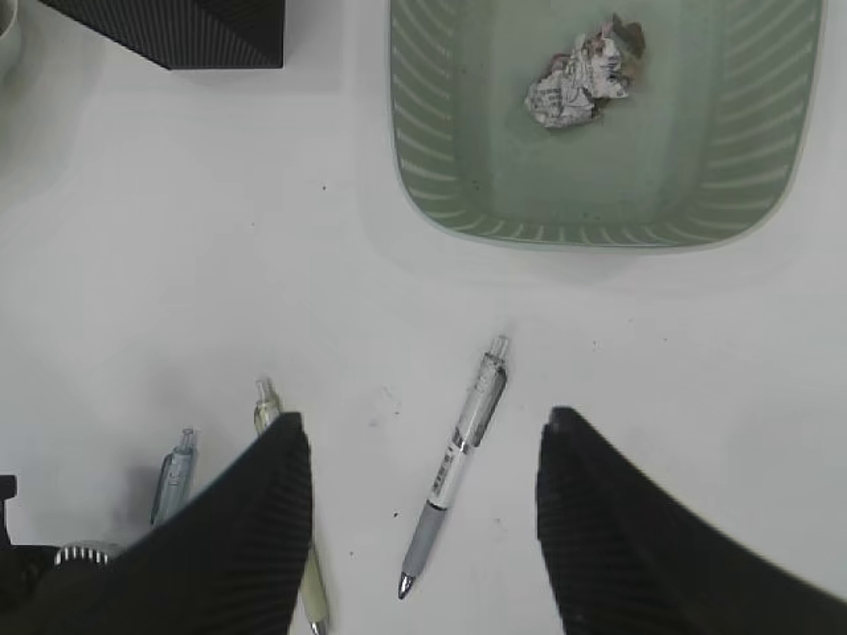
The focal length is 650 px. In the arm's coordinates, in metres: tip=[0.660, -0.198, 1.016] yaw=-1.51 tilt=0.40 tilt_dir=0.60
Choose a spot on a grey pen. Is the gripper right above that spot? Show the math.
Grey pen: at (490, 384)
Spot straight below the gripper: (501, 303)
Offset right in the picture ≈ -0.004 m
Offset up in the picture ≈ -0.041 m
Picture right, in the arm's axes = (cos(yaw), sin(yaw)) = (cos(-1.51), sin(-1.51)) = (0.061, -0.998)
Picture up, in the arm's axes = (-sin(yaw), cos(yaw)) = (0.998, 0.061)
Move = offset right × picture right + offset up × picture up = -0.004 × (0.061, -0.998) + (-0.041) × (0.998, 0.061) = (-0.041, 0.001) m
New position = tip + move = (0.660, -0.198) + (-0.041, 0.001) = (0.619, -0.197) m
Length of the move = √((-0.041)² + 0.001²) = 0.041 m
Lined up (within 0.02 m)? 0.041 ≥ 0.02, so no
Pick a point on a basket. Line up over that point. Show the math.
Basket: at (686, 162)
Spot straight below the gripper: (501, 303)
Offset right in the picture ≈ 0.087 m
Offset up in the picture ≈ 0.071 m
Picture right, in the arm's axes = (cos(yaw), sin(yaw)) = (cos(-1.51), sin(-1.51)) = (0.061, -0.998)
Picture up, in the arm's axes = (-sin(yaw), cos(yaw)) = (0.998, 0.061)
Move = offset right × picture right + offset up × picture up = 0.087 × (0.061, -0.998) + 0.071 × (0.998, 0.061) = (0.076, -0.082) m
New position = tip + move = (0.660, -0.198) + (0.076, -0.082) = (0.736, -0.280) m
Length of the move = √(0.076² + (-0.082)²) = 0.112 m
Lined up before moving (within 0.02 m)? 0.112 ≥ 0.02, so no
